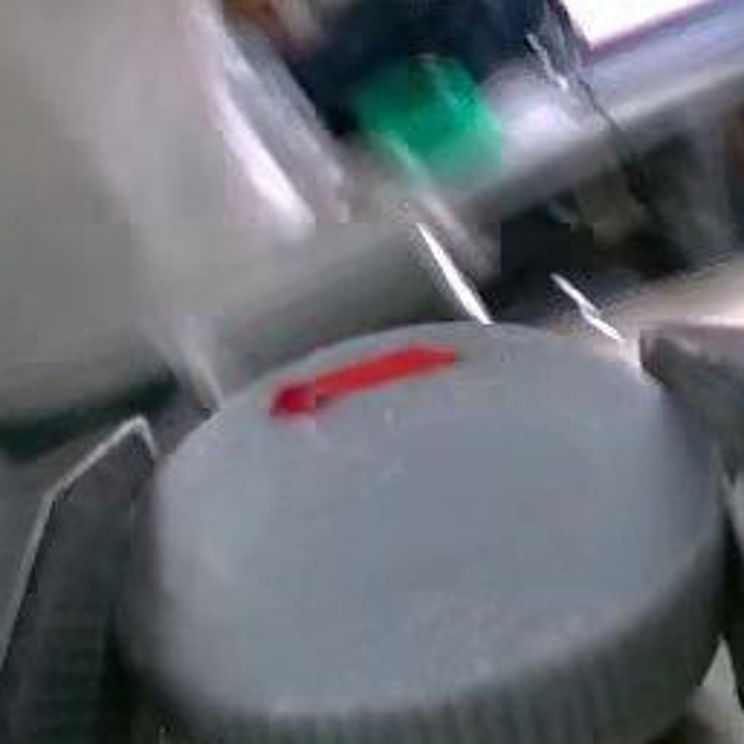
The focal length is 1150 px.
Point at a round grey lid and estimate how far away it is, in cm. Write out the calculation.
Pixel: (429, 551)
Edges: (137, 573), (722, 573)
Apparent size = 722 - 137 = 585 px
Real size: about 4.1 cm
Depth = focal length * real size / apparent size = 1150 * 4.1 / 585 = 8.1 cm
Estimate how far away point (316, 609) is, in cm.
7.8
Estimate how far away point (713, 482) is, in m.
0.081
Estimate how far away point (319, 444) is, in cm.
9.5
